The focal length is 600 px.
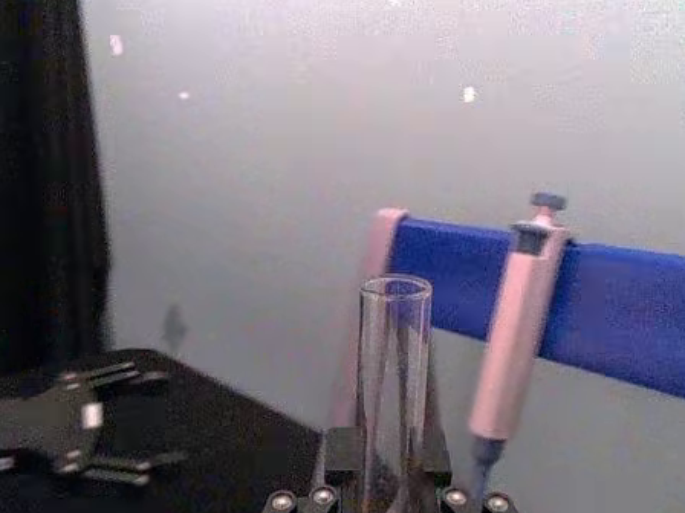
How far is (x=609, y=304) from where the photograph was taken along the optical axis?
311mm

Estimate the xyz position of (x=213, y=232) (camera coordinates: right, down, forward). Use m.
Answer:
(-0.165, -0.030, 0.778)

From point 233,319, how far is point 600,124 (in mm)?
508

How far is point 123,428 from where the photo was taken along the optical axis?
2.189ft

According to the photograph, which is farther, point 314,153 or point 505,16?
point 314,153

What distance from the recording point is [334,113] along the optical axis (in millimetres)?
601

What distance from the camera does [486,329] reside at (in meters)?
0.358

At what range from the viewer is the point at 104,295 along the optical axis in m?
1.022

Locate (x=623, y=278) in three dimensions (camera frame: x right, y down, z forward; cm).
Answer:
(14.6, 1.2, 30.8)

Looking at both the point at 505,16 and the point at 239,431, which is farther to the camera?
the point at 239,431

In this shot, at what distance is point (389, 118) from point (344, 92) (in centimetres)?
6.3

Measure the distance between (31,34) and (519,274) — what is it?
2.988ft

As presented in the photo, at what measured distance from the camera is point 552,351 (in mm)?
328

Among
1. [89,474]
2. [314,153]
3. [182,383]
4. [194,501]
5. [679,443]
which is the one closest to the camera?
[89,474]

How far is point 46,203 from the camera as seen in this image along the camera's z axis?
956mm

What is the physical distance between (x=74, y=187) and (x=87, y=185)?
2.0 cm

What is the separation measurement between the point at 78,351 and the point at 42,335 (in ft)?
0.228

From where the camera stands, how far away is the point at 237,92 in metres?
0.707

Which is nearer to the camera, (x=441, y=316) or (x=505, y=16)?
(x=441, y=316)

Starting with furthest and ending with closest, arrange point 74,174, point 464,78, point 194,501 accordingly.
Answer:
1. point 74,174
2. point 194,501
3. point 464,78

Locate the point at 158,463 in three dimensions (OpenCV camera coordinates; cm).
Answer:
(-11.7, 13.2, 38.4)

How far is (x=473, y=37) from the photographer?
48.0 centimetres

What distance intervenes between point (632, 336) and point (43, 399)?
14.29 inches
